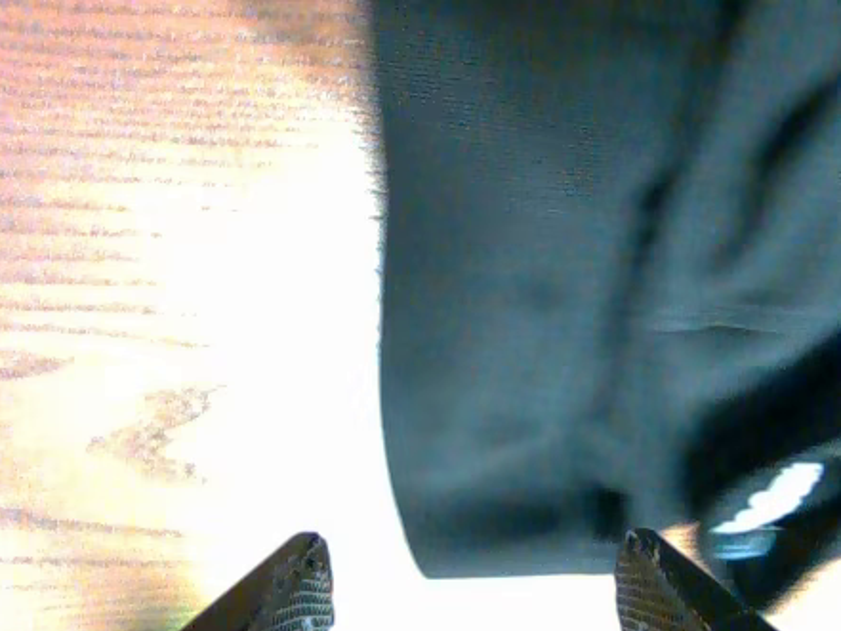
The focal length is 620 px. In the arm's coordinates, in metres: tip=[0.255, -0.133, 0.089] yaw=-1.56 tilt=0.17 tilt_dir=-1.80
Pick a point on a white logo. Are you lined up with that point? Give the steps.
White logo: at (790, 487)
Spot straight below the gripper: (417, 296)
Offset right in the picture: about 0.144 m
Offset up in the picture: about -0.091 m
Picture right, in the arm's axes = (cos(yaw), sin(yaw)) = (cos(-1.56), sin(-1.56)) = (0.011, -1.000)
Picture up, in the arm's axes = (-sin(yaw), cos(yaw)) = (1.000, 0.011)
Move = offset right * picture right + offset up * picture up = 0.144 * (0.011, -1.000) + (-0.091) * (1.000, 0.011) = (-0.089, -0.145) m
Target = tip + move = (0.255, -0.133) + (-0.089, -0.145) = (0.166, -0.278) m
Distance to move = sqrt((-0.089)^2 + (-0.145)^2) = 0.170 m
Lined up (within 0.02 m)? 0.170 >= 0.02, so no
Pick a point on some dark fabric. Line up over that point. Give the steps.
Dark fabric: at (702, 178)
Spot straight below the gripper: (417, 296)
Offset right in the picture: about 0.080 m
Offset up in the picture: about 0.033 m
Picture right, in the arm's axes = (cos(yaw), sin(yaw)) = (cos(-1.56), sin(-1.56)) = (0.011, -1.000)
Picture up, in the arm's axes = (-sin(yaw), cos(yaw)) = (1.000, 0.011)
Move = offset right * picture right + offset up * picture up = 0.080 * (0.011, -1.000) + 0.033 * (1.000, 0.011) = (0.034, -0.080) m
Target = tip + move = (0.255, -0.133) + (0.034, -0.080) = (0.289, -0.213) m
Distance to move = sqrt(0.034^2 + (-0.080)^2) = 0.087 m
Lined up to begin with (within 0.02 m)? 0.087 >= 0.02, so no
